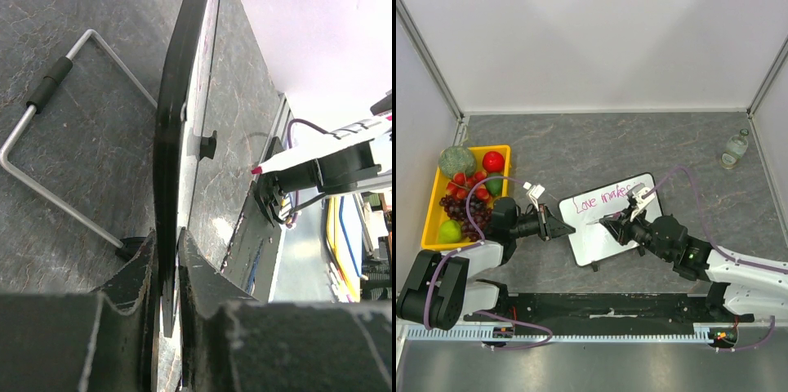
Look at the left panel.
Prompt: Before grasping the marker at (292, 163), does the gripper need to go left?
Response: nope

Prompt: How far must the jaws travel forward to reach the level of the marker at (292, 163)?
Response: about 3.0 cm

